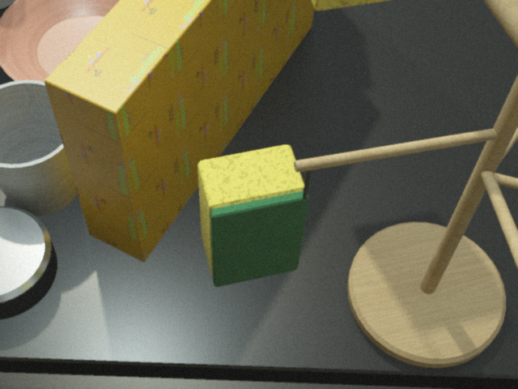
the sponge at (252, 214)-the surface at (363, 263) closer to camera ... The sponge at (252, 214)
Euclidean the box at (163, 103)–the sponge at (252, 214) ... 12.3 centimetres
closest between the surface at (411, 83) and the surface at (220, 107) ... The surface at (220, 107)
